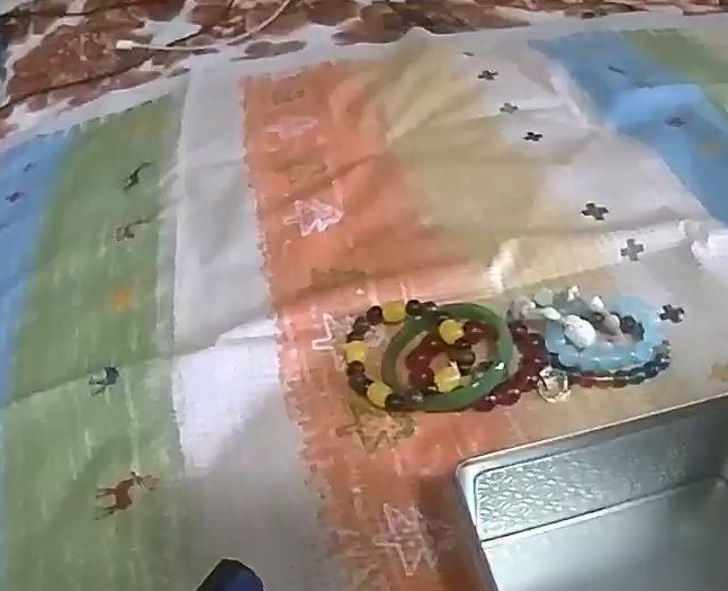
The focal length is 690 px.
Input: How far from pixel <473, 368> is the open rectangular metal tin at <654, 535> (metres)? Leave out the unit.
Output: 0.130
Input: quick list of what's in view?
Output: A pile of beaded bracelets with a green bangle, an open metal tin, a striped printed cloth, a white cable and a dark blue tip at the bottom edge.
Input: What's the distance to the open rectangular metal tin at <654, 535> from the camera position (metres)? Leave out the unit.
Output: 0.280
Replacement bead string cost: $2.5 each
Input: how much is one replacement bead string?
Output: $2.5 each
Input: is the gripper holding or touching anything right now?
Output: No, the gripper doesn't appear to be holding or touching anything.
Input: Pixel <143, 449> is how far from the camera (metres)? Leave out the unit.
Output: 0.355
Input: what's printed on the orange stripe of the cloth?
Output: Star outlines
